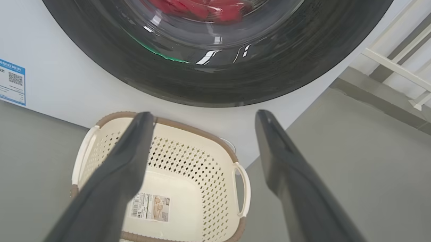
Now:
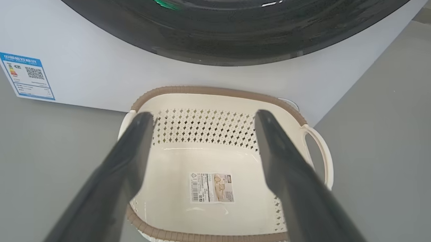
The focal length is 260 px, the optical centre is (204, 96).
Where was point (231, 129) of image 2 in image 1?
[178, 158]
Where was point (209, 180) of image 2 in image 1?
[150, 200]
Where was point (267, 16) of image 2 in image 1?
[221, 73]
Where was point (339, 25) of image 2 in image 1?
[264, 90]
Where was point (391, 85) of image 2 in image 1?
[321, 146]
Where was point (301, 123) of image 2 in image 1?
[234, 160]
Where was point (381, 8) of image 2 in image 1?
[292, 84]
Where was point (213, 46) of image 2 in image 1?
[173, 87]
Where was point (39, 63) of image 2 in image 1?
[22, 71]
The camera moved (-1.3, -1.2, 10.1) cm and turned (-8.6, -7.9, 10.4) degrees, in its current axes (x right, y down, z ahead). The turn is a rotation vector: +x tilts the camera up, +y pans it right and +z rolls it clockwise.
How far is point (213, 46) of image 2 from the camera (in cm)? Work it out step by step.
Same point in image 1: (173, 87)
Lens distortion: small
Without the rotation = (173, 87) rotated by (8.6, 7.9, -10.4) degrees = (204, 50)
Disparity in x = 204 - 213 = -9 px, too small to triangulate
Depth by eye: about 34.0 cm
